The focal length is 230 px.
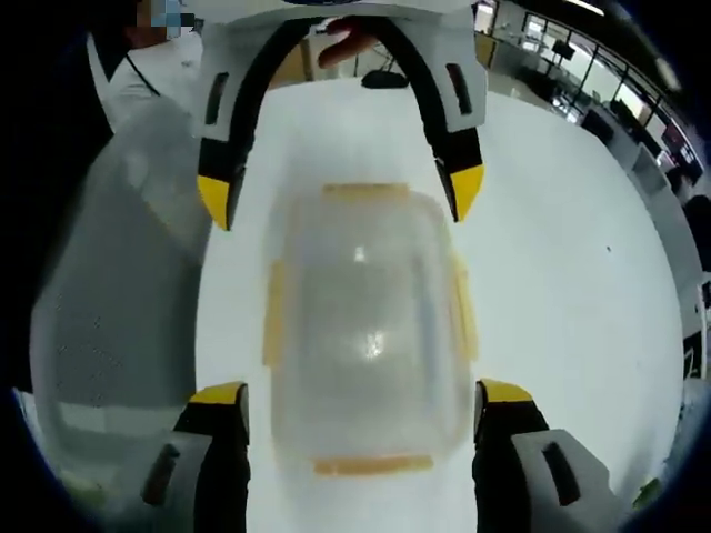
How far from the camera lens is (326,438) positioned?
15.7 centimetres

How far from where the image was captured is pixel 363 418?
0.164 m

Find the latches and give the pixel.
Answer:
(272,311)

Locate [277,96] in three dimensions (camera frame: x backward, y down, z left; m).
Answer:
(-0.376, -0.382, 0.177)

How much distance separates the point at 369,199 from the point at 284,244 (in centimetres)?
10.2

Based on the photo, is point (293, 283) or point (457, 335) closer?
point (457, 335)

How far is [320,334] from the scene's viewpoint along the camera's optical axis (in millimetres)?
192

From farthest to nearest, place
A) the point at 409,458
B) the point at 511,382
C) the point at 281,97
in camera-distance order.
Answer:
the point at 281,97 > the point at 511,382 > the point at 409,458

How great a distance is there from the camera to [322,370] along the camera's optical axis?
0.590 feet

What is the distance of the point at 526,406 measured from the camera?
0.066 metres

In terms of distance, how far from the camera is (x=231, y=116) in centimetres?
7.6

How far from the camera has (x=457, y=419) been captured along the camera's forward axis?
0.160m

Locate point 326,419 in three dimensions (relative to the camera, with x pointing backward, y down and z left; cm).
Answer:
(-16.4, 11.8, 2.7)

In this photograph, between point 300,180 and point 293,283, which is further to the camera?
point 300,180

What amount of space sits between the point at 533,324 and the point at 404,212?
0.182 metres

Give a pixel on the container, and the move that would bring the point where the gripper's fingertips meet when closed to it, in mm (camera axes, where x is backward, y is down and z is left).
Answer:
(368,322), offset (-68, -14, 4)

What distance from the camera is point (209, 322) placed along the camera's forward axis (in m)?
0.194

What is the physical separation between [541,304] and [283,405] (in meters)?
0.271

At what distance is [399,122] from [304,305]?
1.012 ft
